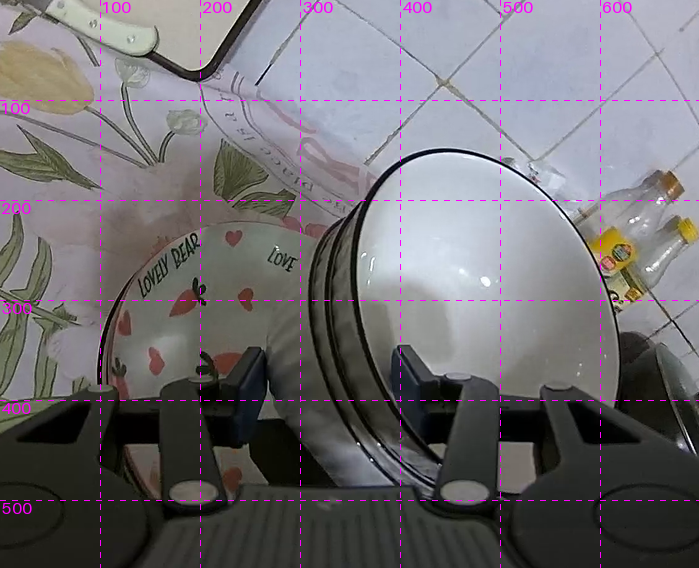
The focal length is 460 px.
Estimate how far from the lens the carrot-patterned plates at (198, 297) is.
9.0 inches
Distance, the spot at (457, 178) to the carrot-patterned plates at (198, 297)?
5.5 inches
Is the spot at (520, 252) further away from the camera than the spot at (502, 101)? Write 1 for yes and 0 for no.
0
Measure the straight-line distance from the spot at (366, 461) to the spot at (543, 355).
4.0 inches
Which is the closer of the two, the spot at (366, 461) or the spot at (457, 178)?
the spot at (366, 461)
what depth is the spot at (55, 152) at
9.5 inches
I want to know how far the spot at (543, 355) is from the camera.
7.2 inches
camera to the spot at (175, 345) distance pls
8.2 inches
